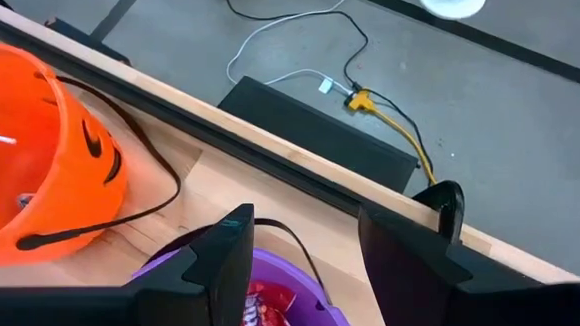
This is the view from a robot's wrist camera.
Tell me the distance from the viewpoint to pixel [405, 127]. (Unit: inches) Answer: About 49.8 inches.
Between pixel [528, 39] and pixel [212, 278], what's closest to the camera? Answer: Pixel [212, 278] is the nearer one.
Which object lies further away from the lens, pixel [529, 71] or pixel [107, 120]? Answer: Pixel [529, 71] is the more distant one.
Please tell me the depth of pixel [103, 251] as seen from the camera. (Unit: inches) Answer: It's about 12.9 inches away.
